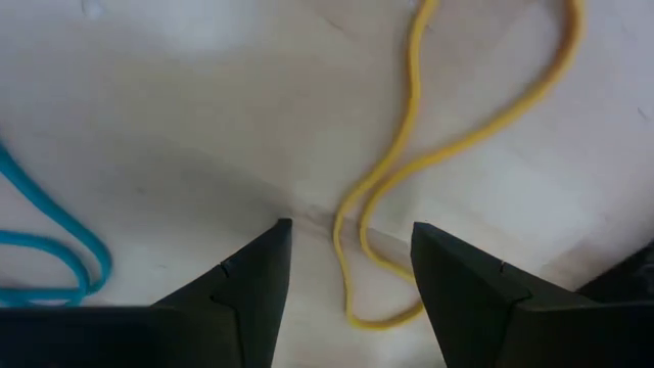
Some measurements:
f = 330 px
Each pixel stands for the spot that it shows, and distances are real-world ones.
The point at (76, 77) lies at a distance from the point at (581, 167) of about 13.2 centimeters.
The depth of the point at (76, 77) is 6.9 centimeters.
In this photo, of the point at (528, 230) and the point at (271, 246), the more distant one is the point at (528, 230).
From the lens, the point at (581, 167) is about 9.7 centimeters away.
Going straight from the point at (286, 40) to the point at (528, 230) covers 9.9 centimeters.
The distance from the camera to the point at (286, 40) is 6.9 centimeters.
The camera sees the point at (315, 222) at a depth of 10.0 centimeters.
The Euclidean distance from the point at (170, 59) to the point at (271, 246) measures 4.8 centimeters.
